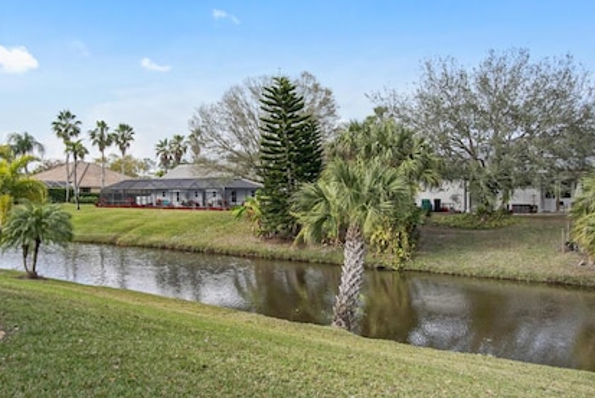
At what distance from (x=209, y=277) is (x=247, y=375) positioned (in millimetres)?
12584

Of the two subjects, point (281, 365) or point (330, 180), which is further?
point (330, 180)

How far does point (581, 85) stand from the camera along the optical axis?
890 inches

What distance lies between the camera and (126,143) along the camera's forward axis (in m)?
60.9

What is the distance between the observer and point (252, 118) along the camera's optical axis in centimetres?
2785

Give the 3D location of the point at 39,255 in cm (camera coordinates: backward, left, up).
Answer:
(-1995, 1127, -250)

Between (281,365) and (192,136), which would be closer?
(281,365)

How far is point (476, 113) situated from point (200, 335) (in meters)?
19.7

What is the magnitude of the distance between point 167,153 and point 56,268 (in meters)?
50.9

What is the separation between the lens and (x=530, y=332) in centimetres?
1084

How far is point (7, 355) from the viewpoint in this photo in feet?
13.5

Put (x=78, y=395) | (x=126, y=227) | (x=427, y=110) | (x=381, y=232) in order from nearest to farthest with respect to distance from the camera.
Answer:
(x=78, y=395) → (x=381, y=232) → (x=427, y=110) → (x=126, y=227)

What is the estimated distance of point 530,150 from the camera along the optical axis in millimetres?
22244

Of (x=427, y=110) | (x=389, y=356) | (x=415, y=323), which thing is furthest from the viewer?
(x=427, y=110)

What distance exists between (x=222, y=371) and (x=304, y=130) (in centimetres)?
2039

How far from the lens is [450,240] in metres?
21.7

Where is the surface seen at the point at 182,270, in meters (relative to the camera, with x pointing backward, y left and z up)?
(-17.97, 4.38, -2.71)

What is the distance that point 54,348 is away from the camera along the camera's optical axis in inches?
177

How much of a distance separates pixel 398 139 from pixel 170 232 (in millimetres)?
13668

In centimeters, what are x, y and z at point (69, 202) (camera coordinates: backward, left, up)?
(-4514, 2232, -35)

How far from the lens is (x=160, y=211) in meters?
34.2

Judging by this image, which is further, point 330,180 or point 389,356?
point 330,180

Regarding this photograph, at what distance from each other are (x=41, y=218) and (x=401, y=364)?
11.9m
